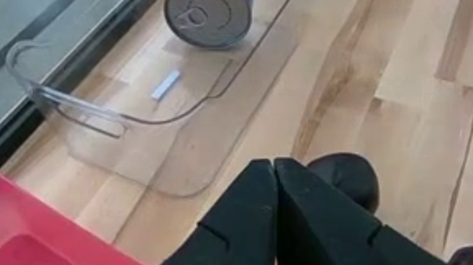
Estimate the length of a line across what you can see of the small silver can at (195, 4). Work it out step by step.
Real size ≈ 8.6 cm
Opposite edges: (164, 4), (252, 4)
Size in pixels = 252 - 164 = 88 px
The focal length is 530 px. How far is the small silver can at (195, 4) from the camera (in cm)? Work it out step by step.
Depth = focal length * real size / size in pixels = 530 * 8.6 / 88 = 51.8 cm
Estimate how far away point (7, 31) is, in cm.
202.1
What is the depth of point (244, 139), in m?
0.464
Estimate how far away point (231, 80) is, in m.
0.516
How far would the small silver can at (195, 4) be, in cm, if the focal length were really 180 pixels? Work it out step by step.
Depth = focal length * real size / size in pixels = 180 * 8.6 / 88 = 17.6 cm
